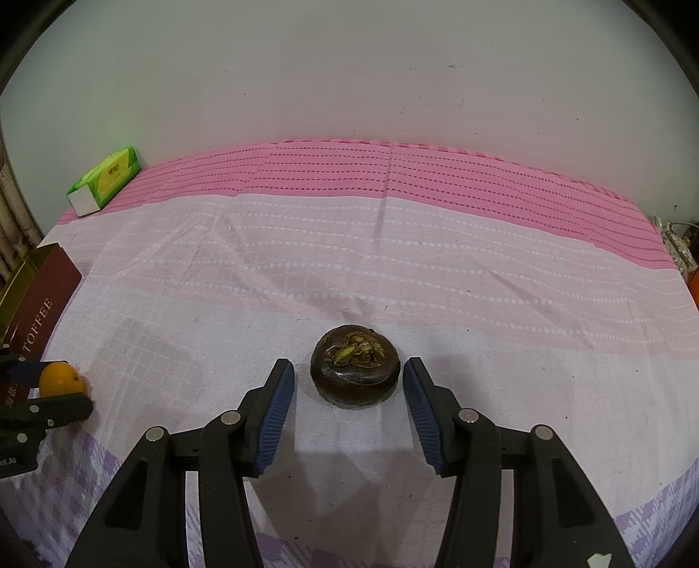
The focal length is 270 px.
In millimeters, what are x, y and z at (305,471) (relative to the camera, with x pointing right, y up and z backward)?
(-18, -73, -94)

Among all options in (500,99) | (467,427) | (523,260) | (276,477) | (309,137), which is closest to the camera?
(467,427)

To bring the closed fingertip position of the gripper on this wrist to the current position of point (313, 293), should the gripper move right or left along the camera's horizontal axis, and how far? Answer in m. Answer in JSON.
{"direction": "left", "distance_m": 0.021}

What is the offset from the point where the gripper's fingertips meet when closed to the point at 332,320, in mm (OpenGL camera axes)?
(-9, 24, -13)

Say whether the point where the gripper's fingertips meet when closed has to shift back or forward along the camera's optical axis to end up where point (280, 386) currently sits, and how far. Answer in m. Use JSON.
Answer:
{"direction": "back", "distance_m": 0.033}

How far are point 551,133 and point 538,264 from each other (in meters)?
0.244

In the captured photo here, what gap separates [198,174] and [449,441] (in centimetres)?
37.3

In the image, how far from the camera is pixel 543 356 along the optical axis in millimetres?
120

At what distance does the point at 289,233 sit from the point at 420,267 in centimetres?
9.6

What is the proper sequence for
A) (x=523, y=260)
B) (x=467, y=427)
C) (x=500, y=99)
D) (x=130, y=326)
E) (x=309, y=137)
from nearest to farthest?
(x=467, y=427) < (x=130, y=326) < (x=523, y=260) < (x=500, y=99) < (x=309, y=137)

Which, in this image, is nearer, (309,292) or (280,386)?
(280,386)

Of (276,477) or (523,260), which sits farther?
(523,260)

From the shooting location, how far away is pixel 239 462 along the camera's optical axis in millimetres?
61

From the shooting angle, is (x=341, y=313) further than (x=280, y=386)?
Yes

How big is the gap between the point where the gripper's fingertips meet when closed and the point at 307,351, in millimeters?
23

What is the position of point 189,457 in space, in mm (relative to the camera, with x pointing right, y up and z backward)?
(-48, -49, -60)

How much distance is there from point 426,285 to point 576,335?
109 mm

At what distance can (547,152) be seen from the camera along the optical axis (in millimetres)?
256

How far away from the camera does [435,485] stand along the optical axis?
0.088 m

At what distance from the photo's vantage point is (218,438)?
64 mm

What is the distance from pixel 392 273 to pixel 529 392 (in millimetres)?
106

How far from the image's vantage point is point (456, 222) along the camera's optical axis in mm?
196

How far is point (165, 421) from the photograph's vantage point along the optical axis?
104 mm

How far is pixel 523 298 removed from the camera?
0.480 feet

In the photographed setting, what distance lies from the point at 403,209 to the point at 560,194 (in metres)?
0.228

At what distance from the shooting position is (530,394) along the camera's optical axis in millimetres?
108

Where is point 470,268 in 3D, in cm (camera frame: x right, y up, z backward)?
(8.0, 1.9, -16.3)
